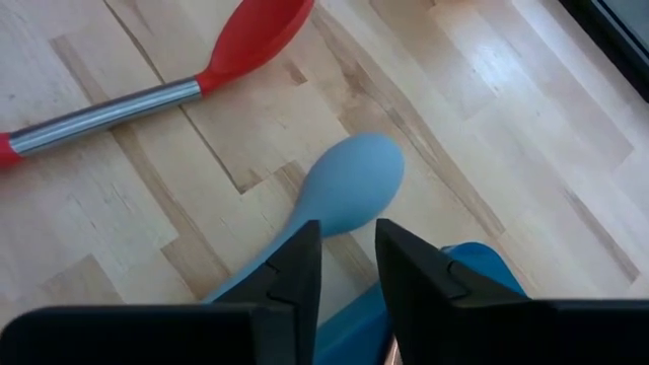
Input: Measuring in pixels up from the bottom edge of the photo, is the red spoon at (x=267, y=20) at a greater height than the pale-blue silicone spoon at (x=352, y=181)?
Output: yes
Input: From the wrist camera's view, on which side of the gripper, right or left, could another object sit without sharing the red spoon at (x=267, y=20)'s side?
Output: right
